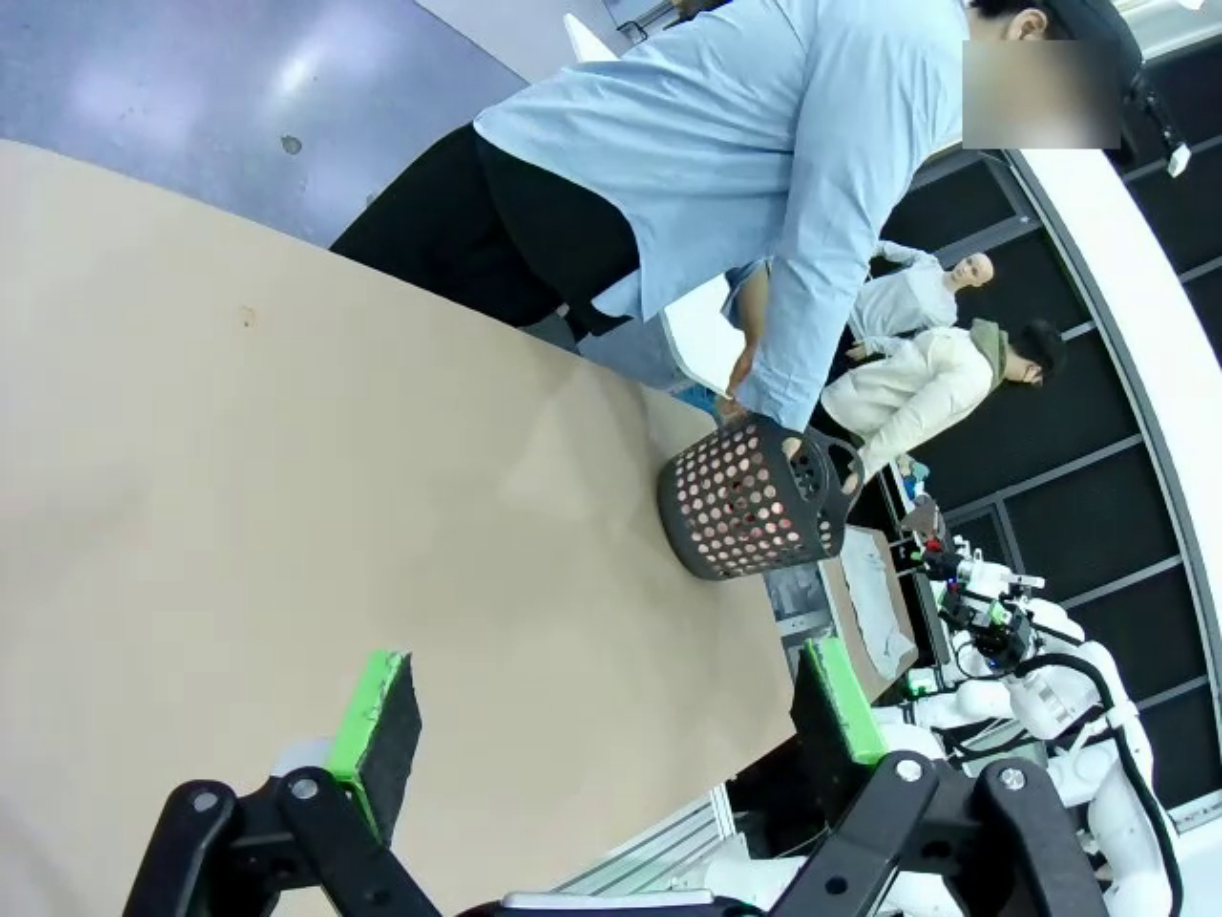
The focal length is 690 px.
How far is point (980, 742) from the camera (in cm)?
191.2
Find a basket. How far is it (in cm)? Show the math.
Location: (745, 507)
Endpoints: (745, 417), (776, 568)
Span in the image = sqrt((776 - 745)**2 + (568 - 417)**2) = 154 px
Physical span ~ 20.5 cm
Depth = focal length * physical span / span in the image = 690 * 20.5 / 154 = 91.9 cm
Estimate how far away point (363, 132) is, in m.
2.094
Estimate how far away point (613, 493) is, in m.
0.867
